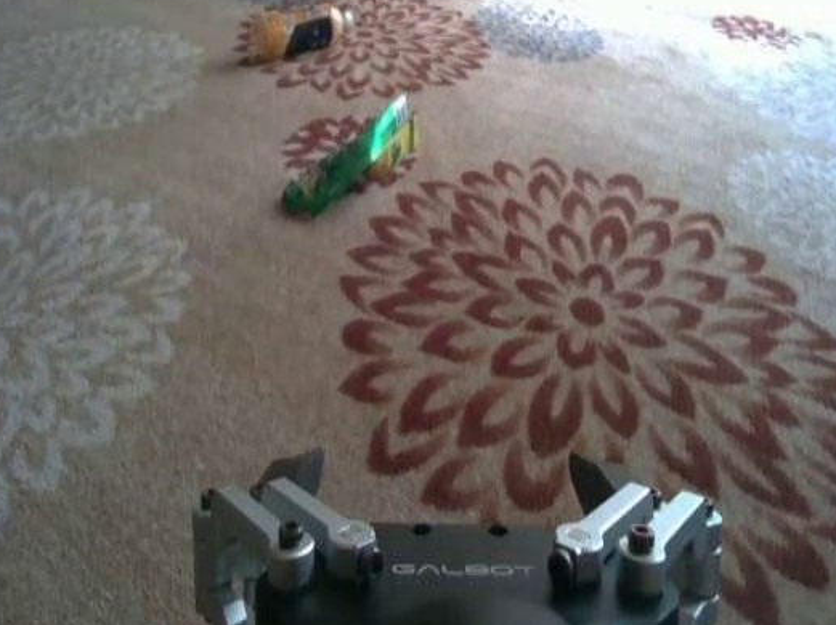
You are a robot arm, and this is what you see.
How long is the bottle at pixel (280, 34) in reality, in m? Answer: Approximately 0.216 m.
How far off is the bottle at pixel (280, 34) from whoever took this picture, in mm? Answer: Roughly 1026 mm.
